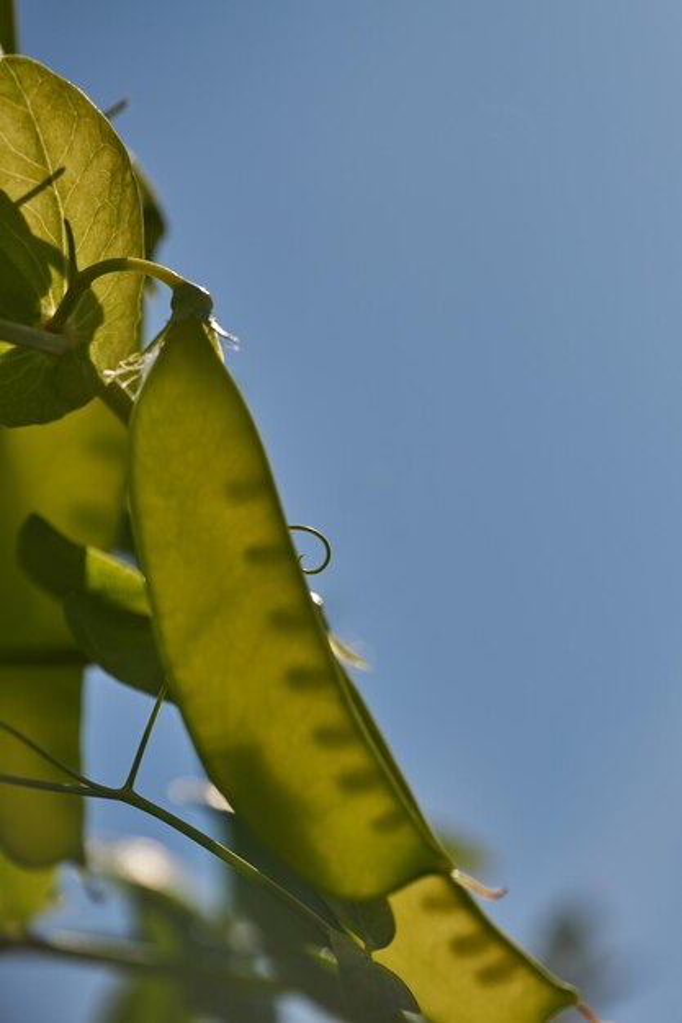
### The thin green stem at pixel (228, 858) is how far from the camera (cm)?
24.1 cm

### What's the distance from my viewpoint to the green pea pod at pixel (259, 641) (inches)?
9.6 in

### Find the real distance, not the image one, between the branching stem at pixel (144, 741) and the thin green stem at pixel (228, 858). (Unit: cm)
2.1 cm

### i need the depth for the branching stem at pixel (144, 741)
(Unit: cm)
25.5 cm

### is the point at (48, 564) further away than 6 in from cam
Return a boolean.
True

